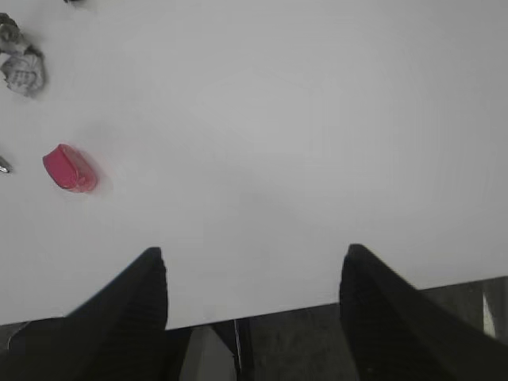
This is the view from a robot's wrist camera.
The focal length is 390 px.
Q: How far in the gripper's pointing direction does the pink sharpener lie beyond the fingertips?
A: 17.2 centimetres
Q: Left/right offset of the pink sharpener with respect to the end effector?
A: 13.2 centimetres to the left
